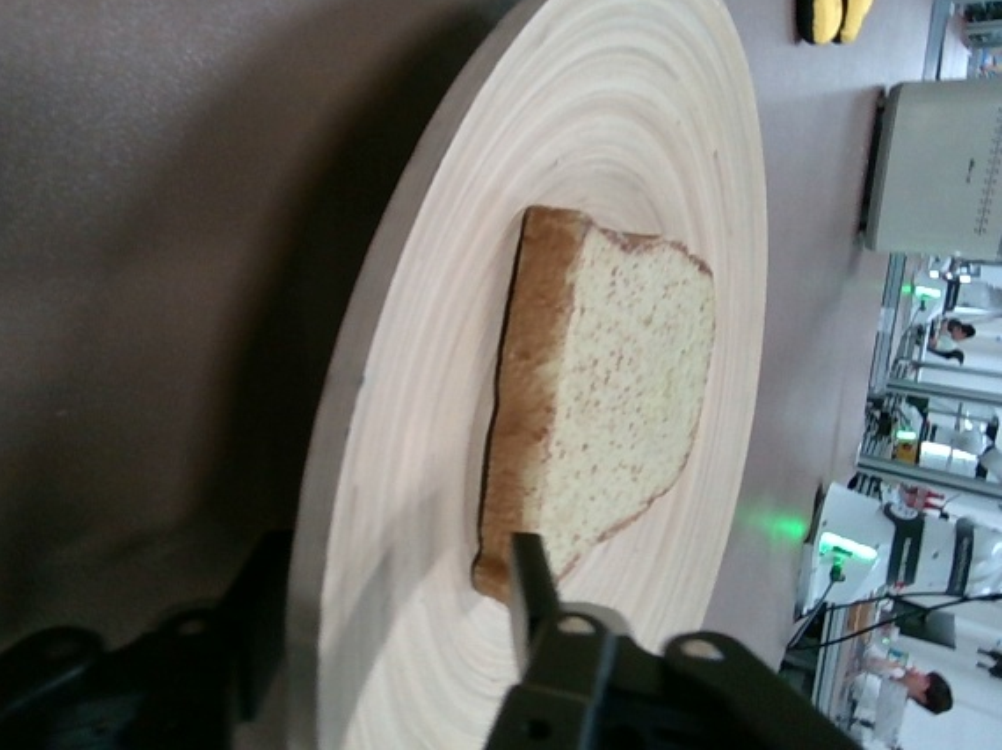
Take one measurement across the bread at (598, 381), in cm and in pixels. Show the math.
Actual span ~ 11.0 cm
Edges: (566, 572), (624, 235)
Apparent span = sqrt((624 - 566)**2 + (572 - 235)**2) = 342 px
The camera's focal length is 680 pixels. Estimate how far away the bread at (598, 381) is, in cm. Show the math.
Depth = focal length * actual span / apparent span = 680 * 11.0 / 342 = 21.9 cm
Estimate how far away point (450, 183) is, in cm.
12.7
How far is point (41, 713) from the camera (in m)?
0.10
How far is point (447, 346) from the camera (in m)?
0.17
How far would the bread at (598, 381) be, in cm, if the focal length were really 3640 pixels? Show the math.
Depth = focal length * actual span / apparent span = 3640 * 11.0 / 342 = 117.1 cm
